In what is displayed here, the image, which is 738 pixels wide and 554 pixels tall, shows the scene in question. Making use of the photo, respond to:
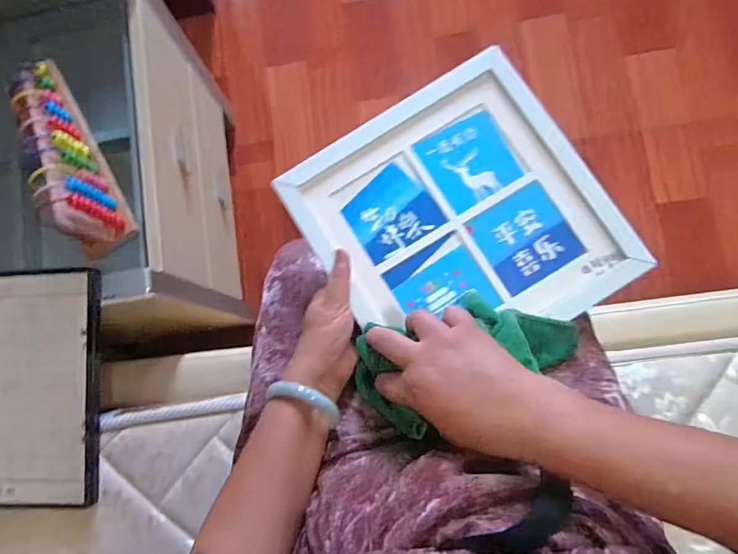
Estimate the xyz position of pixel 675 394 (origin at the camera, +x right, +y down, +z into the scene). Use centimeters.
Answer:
(34.0, 13.2, 55.4)

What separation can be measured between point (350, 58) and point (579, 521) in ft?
3.617

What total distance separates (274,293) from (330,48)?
2.817 ft

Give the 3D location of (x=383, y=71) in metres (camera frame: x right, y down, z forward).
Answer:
(0.031, -0.484, 1.137)

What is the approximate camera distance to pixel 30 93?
62.0cm

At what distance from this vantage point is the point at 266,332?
525mm

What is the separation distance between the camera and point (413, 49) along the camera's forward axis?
114.8cm

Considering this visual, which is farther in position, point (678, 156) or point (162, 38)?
point (678, 156)

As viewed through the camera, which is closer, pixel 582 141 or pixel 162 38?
pixel 162 38

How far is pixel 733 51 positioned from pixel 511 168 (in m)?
0.993

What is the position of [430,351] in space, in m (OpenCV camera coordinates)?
(0.048, 0.060, 0.378)

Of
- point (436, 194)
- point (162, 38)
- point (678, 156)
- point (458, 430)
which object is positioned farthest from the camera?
point (678, 156)

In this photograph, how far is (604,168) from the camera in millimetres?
1112

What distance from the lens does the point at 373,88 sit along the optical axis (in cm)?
113.3

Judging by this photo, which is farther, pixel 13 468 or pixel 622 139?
pixel 622 139

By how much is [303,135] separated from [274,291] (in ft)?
2.291

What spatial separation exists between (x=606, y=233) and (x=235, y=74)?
977 millimetres

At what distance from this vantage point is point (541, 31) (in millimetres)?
1140

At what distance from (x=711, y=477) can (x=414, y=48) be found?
1.080 metres

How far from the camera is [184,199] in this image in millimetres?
740

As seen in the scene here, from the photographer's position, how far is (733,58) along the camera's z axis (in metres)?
1.147

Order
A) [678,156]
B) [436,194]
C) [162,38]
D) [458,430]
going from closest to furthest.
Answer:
[458,430] → [436,194] → [162,38] → [678,156]

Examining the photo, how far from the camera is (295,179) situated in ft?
1.629
